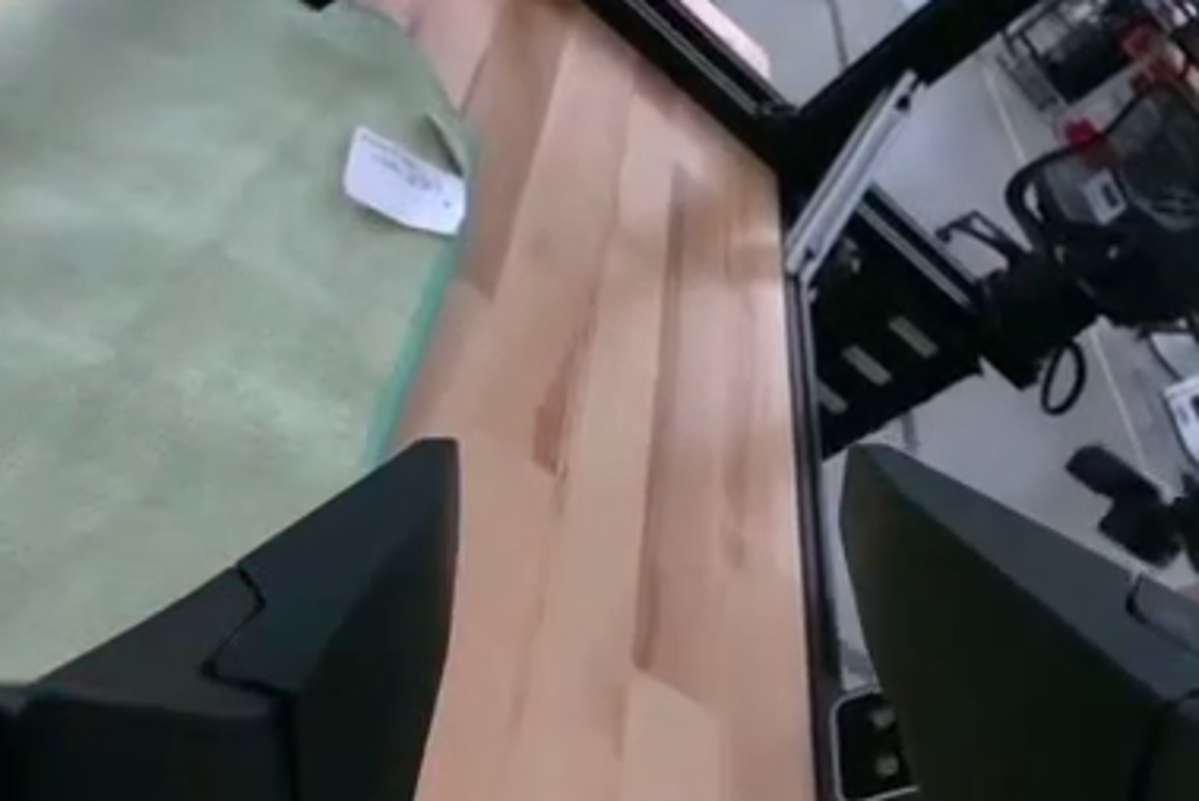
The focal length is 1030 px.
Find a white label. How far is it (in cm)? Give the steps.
Location: (406, 182)
Edges: (345, 156), (463, 216)
Size in pixels = √((463 − 345)² + (216 − 156)²) = 132 px
Real size ≈ 5.6 cm
Depth = focal length × real size / size in pixels = 1030 × 5.6 / 132 = 43.7 cm
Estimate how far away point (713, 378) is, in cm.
50.9
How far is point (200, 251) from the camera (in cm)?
33.4
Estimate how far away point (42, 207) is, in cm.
30.4
